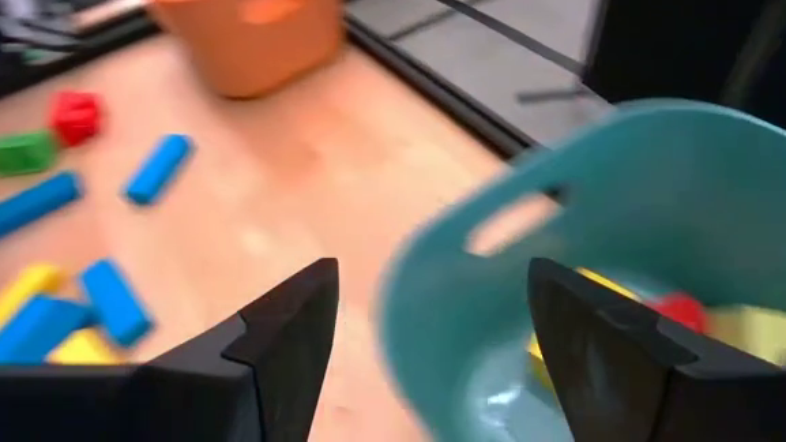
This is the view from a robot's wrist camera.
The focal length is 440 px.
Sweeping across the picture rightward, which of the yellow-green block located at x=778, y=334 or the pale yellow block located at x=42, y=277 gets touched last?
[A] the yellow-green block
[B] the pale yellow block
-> A
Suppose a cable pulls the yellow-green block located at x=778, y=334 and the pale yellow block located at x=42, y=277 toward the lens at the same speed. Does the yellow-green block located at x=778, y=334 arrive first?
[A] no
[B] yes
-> B
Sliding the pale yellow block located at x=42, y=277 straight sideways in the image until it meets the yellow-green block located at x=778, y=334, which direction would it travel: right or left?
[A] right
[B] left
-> A
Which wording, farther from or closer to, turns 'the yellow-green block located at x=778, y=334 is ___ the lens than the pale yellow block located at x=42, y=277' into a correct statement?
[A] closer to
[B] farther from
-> A
